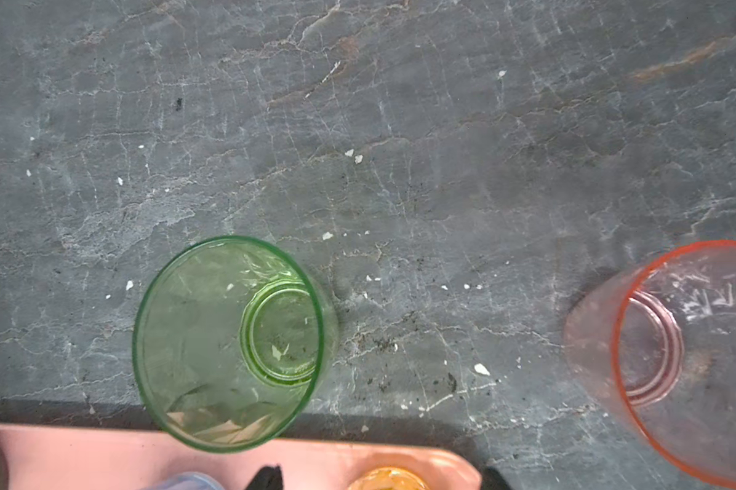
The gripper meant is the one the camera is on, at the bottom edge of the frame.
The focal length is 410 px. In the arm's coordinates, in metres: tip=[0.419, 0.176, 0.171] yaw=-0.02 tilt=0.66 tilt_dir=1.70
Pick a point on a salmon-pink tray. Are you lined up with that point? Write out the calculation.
Salmon-pink tray: at (69, 468)
Spot straight below the gripper: (403, 390)
Error right in the image ≈ -0.210 m
Error up in the image ≈ -0.046 m
Image right, in the arm's axes = (cos(yaw), sin(yaw)) = (cos(-0.02), sin(-0.02)) = (1.000, -0.020)
Image up, in the arm's axes = (-sin(yaw), cos(yaw)) = (0.020, 1.000)
Move = error right · image right + error up · image up = -0.210 · (1.000, -0.020) + (-0.046) · (0.020, 1.000) = (-0.211, -0.042) m
Goal = tip + move = (0.419, 0.176) + (-0.211, -0.042) = (0.208, 0.134) m
Length of the move = √((-0.211)² + (-0.042)²) = 0.215 m
Lined up (within 0.02 m)? 0.215 ≥ 0.02, so no
